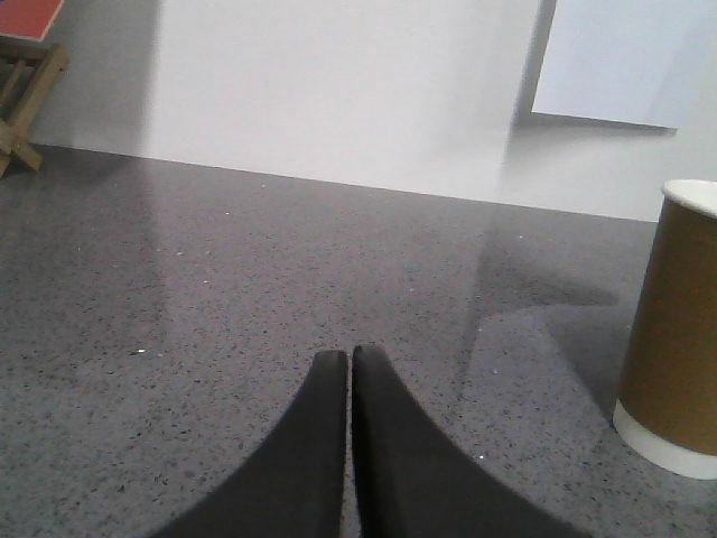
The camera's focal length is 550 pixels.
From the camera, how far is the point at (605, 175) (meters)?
0.671 m
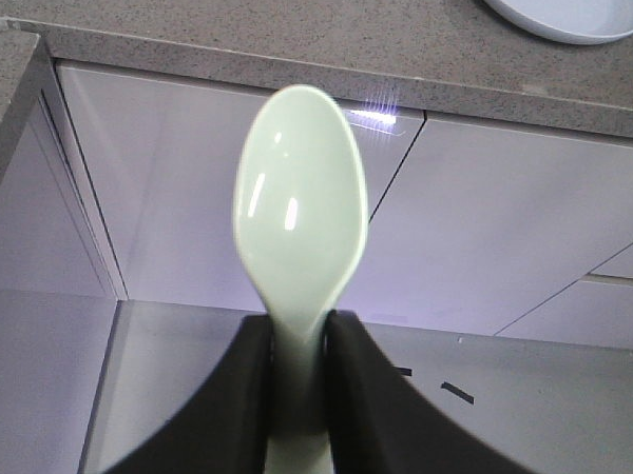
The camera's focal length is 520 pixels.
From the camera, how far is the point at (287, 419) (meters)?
0.111 m
